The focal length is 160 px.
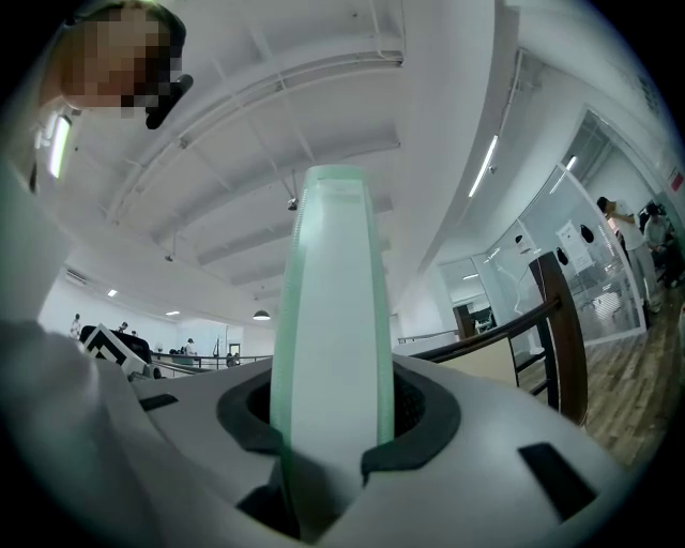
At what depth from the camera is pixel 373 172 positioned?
8.015ft

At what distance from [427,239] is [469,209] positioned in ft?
5.450

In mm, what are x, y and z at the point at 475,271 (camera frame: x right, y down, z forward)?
(2875, -5, 2864)

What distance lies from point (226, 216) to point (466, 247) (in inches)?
195.47

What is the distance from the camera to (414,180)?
1.937 metres

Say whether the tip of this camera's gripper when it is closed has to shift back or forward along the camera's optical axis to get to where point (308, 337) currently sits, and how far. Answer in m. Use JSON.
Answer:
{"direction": "back", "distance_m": 0.039}

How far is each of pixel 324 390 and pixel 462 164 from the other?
5.466ft

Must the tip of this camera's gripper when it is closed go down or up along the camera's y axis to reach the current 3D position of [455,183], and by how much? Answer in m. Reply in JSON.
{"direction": "up", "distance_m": 0.857}

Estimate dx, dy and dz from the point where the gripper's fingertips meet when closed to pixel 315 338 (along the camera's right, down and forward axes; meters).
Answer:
(-0.004, -0.024, -0.039)

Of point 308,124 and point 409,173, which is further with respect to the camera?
point 409,173

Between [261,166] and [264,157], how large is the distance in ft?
0.521

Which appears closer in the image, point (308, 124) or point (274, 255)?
point (308, 124)

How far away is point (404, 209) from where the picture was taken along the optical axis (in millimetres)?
2651

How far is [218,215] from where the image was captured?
2568 mm

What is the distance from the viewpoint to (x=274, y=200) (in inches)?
104.12

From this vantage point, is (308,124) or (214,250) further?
(214,250)

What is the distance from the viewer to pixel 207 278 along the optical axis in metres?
4.053

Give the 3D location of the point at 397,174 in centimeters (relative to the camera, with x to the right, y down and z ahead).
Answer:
(96.6, -164.8, 243.4)

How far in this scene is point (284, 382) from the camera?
6.0 centimetres

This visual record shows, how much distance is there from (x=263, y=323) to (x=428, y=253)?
5.952 meters

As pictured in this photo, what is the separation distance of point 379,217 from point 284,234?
84.51 inches

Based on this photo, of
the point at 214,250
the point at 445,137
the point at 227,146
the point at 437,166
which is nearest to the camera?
the point at 445,137

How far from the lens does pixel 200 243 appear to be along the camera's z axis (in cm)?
307.3

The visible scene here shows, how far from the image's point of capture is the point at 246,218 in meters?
2.878

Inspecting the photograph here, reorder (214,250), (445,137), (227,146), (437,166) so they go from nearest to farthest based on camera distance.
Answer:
(445,137)
(437,166)
(227,146)
(214,250)

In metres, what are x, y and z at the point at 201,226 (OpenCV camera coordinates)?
(-2.847, -0.926, 2.642)

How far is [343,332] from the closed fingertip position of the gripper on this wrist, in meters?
0.046
